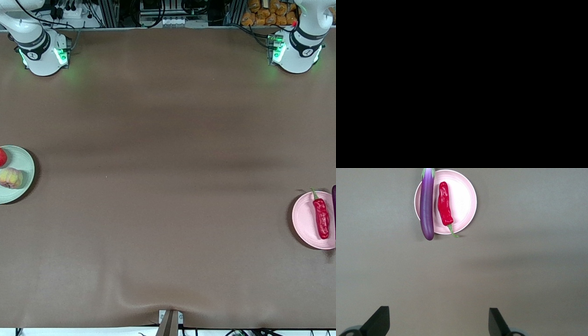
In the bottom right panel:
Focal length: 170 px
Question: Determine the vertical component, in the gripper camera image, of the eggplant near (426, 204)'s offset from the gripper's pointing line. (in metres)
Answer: up 0.178

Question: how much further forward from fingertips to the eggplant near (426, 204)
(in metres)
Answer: 0.353

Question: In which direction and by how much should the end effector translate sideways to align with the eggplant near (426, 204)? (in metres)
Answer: left 0.060

